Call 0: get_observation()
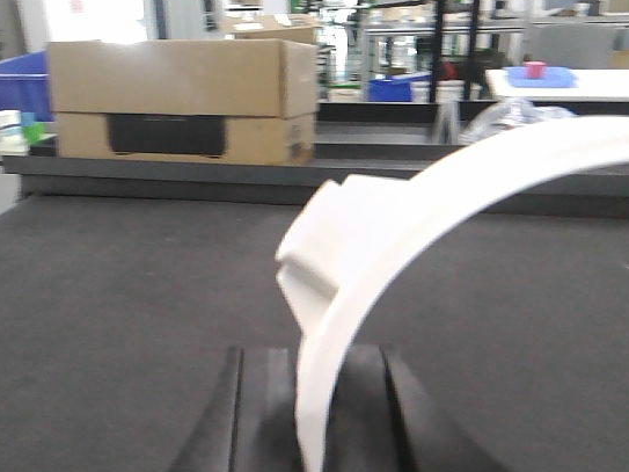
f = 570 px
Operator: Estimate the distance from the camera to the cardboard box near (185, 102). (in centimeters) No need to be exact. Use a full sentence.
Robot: The cardboard box near (185, 102) is at a depth of 103 centimeters.
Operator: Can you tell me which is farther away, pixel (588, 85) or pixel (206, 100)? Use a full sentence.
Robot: Of pixel (588, 85) and pixel (206, 100), the one with the larger depth is pixel (588, 85).
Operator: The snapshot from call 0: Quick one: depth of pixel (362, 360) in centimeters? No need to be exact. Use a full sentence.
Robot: Pixel (362, 360) lies at roughly 10 centimeters from the camera.
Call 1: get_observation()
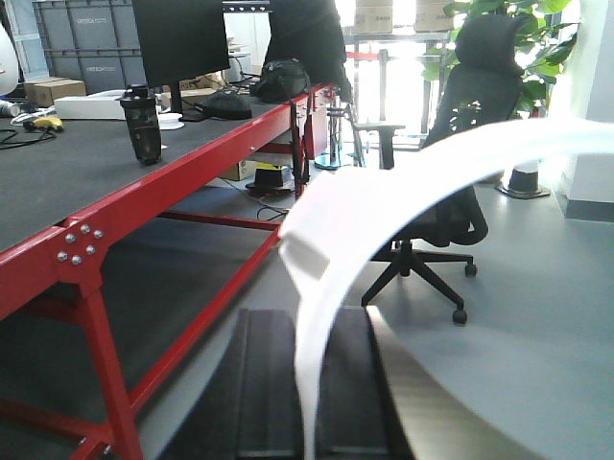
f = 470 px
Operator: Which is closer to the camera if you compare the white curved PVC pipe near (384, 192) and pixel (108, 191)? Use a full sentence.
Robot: Between pixel (108, 191) and the white curved PVC pipe near (384, 192), the nearer to the camera turns out to be the white curved PVC pipe near (384, 192).
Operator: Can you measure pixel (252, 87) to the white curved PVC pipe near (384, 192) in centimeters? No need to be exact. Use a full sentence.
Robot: Measured point to point, pixel (252, 87) and the white curved PVC pipe near (384, 192) are 213 centimeters apart.
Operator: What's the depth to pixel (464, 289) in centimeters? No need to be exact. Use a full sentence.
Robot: As far as I can tell, pixel (464, 289) is 199 centimeters from the camera.
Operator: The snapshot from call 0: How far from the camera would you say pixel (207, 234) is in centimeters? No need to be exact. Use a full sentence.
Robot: The distance between the camera and pixel (207, 234) comes out to 96 centimeters.
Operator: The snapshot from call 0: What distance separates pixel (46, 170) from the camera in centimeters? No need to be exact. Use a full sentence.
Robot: The distance between the lens and pixel (46, 170) is 112 centimeters.
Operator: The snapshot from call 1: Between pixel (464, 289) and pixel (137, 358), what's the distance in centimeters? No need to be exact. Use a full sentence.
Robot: The direct distance between pixel (464, 289) and pixel (137, 358) works out to 130 centimeters.
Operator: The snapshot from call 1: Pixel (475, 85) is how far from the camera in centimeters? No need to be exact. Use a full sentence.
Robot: From where the picture was taken, pixel (475, 85) is about 181 centimeters away.
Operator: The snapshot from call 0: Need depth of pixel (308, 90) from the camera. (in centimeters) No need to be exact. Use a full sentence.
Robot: Pixel (308, 90) is at a depth of 112 centimeters.
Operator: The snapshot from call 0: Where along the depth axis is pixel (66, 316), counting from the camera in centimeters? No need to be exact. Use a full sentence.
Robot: From the lens, pixel (66, 316) is about 74 centimeters away.
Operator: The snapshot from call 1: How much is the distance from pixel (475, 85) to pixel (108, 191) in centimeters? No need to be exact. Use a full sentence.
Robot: The segment joining pixel (475, 85) and pixel (108, 191) has a length of 137 centimeters.
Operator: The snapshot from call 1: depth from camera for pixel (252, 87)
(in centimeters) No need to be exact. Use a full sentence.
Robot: The depth of pixel (252, 87) is 213 centimeters.
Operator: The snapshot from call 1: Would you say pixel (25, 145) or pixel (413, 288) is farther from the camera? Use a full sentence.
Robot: Between pixel (25, 145) and pixel (413, 288), the greater distance from the camera belongs to pixel (413, 288).
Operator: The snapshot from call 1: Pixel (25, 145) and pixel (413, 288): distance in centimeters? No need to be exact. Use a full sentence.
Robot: A straight line from pixel (25, 145) to pixel (413, 288) would be 153 centimeters long.
